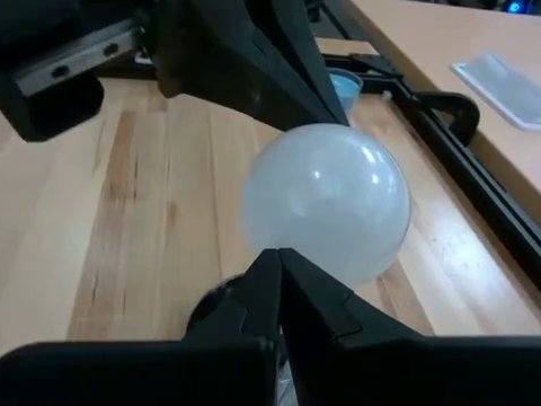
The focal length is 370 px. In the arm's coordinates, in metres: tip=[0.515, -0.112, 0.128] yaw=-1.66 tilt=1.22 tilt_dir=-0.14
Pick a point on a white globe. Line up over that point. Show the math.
White globe: pixel (327, 204)
Spot straight below the gripper: below the image
Error right in the image ≈ 0.012 m
Error up in the image ≈ 0.018 m
Image right, in the arm's axes = (cos(yaw), sin(yaw)) = (cos(-1.66), sin(-1.66)) = (-0.089, -0.996)
Image up, in the arm's axes = (-sin(yaw), cos(yaw)) = (0.996, -0.089)
Move = error right × image right + error up × image up = 0.012 × (-0.089, -0.996) + 0.018 × (0.996, -0.089) = (0.017, -0.014) m
New position = tip + move = (0.515, -0.112) + (0.017, -0.014) = (0.532, -0.126) m
Length of the move = √(0.017² + (-0.014)²) = 0.022 m
Already lined up (within 0.02 m)? 0.022 ≥ 0.02, so no
